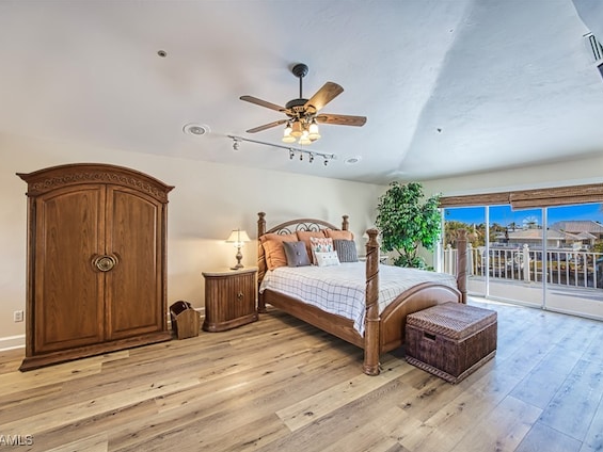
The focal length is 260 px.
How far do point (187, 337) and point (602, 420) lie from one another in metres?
3.86

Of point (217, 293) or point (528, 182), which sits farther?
point (528, 182)

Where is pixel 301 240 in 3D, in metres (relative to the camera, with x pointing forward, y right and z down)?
(4.52, -0.01, 0.25)

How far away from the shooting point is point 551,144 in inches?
147

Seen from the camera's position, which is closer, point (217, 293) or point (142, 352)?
point (142, 352)

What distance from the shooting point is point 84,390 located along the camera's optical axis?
219cm

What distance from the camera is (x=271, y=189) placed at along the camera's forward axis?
4787 millimetres

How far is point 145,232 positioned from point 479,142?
15.8 feet

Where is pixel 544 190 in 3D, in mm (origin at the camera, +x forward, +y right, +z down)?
(4294, 3993, -589)

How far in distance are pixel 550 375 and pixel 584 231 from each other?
10.8ft

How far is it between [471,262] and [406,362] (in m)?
3.97

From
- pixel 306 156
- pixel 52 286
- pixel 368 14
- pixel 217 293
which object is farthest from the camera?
pixel 306 156

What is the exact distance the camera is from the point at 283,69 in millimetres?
2489

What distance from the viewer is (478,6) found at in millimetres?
2075

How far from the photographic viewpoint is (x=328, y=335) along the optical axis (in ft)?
11.2

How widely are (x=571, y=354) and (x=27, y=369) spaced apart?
555 cm

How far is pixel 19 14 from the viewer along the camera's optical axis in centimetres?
183

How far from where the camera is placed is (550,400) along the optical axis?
2087 millimetres

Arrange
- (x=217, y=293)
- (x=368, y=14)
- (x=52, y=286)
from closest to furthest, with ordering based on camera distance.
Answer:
(x=368, y=14) < (x=52, y=286) < (x=217, y=293)

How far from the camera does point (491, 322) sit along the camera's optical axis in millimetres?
2733

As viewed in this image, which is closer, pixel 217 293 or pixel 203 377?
pixel 203 377

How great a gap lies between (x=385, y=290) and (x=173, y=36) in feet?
9.62

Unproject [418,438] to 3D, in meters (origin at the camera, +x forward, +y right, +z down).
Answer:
(1.70, 0.76, 1.39)
